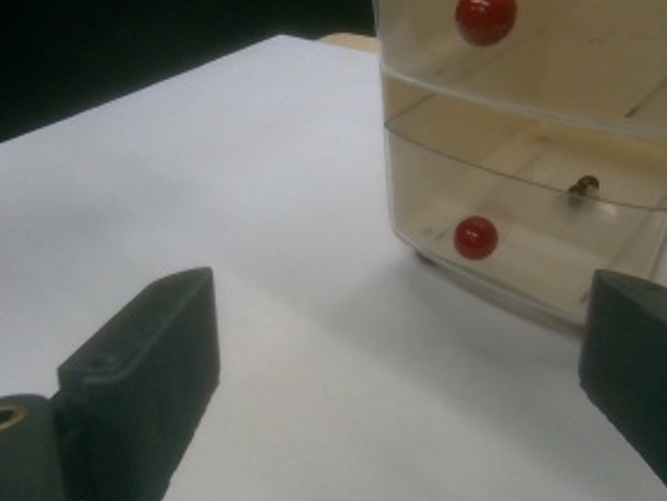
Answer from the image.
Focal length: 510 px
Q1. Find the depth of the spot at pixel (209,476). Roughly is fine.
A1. About 8 inches.

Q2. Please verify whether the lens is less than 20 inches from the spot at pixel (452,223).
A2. Yes.

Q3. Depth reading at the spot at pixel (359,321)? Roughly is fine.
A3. The spot at pixel (359,321) sits about 10 inches away.

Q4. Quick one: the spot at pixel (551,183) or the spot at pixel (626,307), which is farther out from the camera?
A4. The spot at pixel (551,183), it's more distant.

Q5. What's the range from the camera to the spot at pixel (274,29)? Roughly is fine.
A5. About 28 inches from the camera.

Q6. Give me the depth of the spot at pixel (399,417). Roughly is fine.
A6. The spot at pixel (399,417) sits about 8 inches away.

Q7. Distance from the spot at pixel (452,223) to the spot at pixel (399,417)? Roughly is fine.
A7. 3 inches or so.

